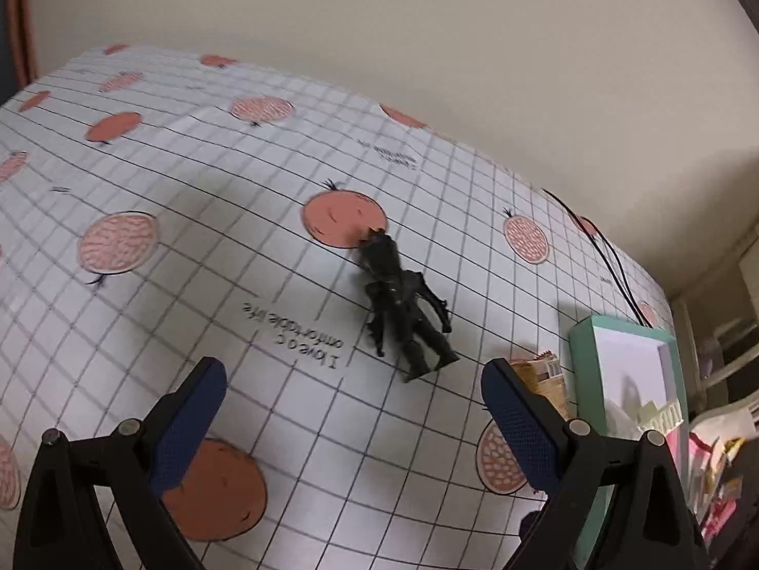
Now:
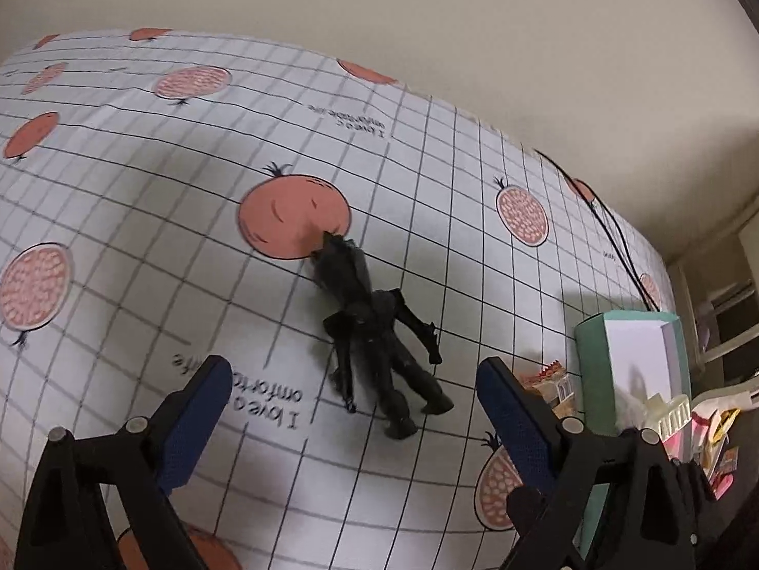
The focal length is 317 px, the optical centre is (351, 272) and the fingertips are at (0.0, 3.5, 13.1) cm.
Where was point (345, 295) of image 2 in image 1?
[382, 270]
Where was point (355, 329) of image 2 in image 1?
[388, 294]
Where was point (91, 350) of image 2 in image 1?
[171, 294]
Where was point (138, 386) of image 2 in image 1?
[209, 324]
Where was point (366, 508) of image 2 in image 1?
[384, 444]
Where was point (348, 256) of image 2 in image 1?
[387, 243]
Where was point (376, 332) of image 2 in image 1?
[403, 301]
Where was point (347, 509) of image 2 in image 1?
[369, 443]
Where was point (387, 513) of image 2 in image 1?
[402, 451]
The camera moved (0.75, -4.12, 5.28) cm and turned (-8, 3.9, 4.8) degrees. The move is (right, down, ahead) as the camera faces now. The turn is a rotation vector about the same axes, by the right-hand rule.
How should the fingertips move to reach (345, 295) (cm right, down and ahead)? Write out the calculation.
Match in image 1: (382, 270)
Lens distortion: small
With the camera's turn undone = (382, 270) rotated by (8, -3.9, -4.8) degrees = (358, 224)
Parallax in y = 224 - 295 = -71 px
Pixels from centre = 224 - 272 = -48 px
Depth = (focal length * move down - pixels from centre * move ahead) / parallax = (317 * (-4.12) - (-48) * 5.28) / (-71) = (-1306.04 - (-253.44)) / (-71) = -1052.6 / (-71) = 14.8 cm
Right of the camera = (x - centre x) * depth / focal length = (345 - 351) * 14.8 / 317 = -0.3 cm
Down from the camera = (y - centre y) * depth / focal length = (295 - 272) * 14.8 / 317 = 1.1 cm
From the fingertips = (right, down, depth) - fingertips = (-0.3, 1.1, 14.8) - (0.0, 3.5, 13.1) = (-0.3, -2.4, 1.7) cm
Between the fingers? no
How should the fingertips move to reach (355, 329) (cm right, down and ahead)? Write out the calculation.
Match in image 1: (388, 294)
Lens distortion: small
With the camera's turn undone = (388, 294) rotated by (8, -3.9, -4.8) degrees = (366, 247)
Parallax in y = 247 - 329 = -82 px
Pixels from centre = 247 - 272 = -25 px
Depth = (focal length * move down - pixels from centre * move ahead) / parallax = (317 * (-4.12) - (-25) * 5.28) / (-82) = (-1306.04 - (-132)) / (-82) = -1174.04 / (-82) = 14.3 cm
Right of the camera = (x - centre x) * depth / focal length = (355 - 351) * 14.3 / 317 = 0.2 cm
Down from the camera = (y - centre y) * depth / focal length = (329 - 272) * 14.3 / 317 = 2.6 cm
From the fingertips = (right, down, depth) - fingertips = (0.2, 2.6, 14.3) - (0.0, 3.5, 13.1) = (0.2, -0.9, 1.2) cm
Between the fingers? no
